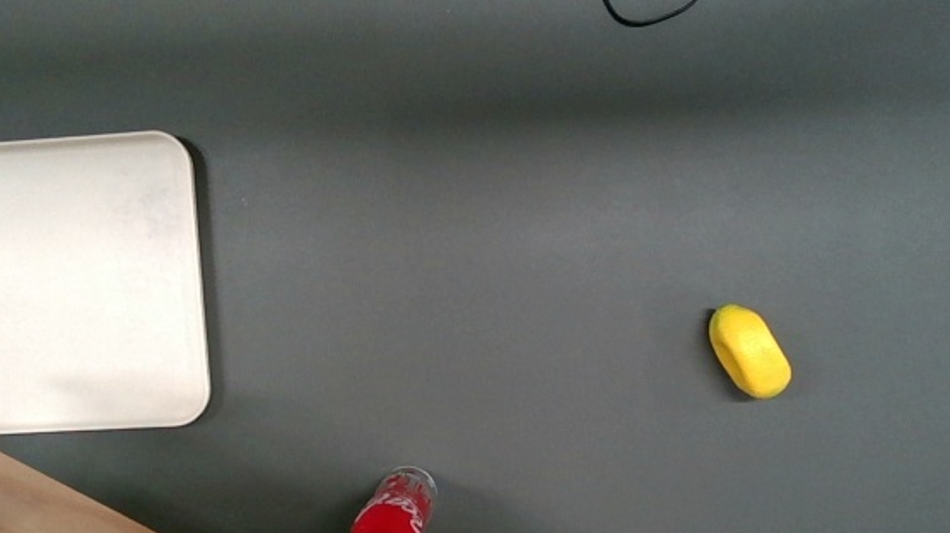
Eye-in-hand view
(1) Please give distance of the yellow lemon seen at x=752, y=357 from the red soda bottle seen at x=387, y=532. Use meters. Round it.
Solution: About 0.32m
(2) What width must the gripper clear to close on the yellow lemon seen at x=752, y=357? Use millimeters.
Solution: About 47mm
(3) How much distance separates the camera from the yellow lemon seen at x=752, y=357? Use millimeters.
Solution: About 532mm
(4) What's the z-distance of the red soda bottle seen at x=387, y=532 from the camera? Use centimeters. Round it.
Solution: About 47cm
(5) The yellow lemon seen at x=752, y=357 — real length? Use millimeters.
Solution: About 84mm
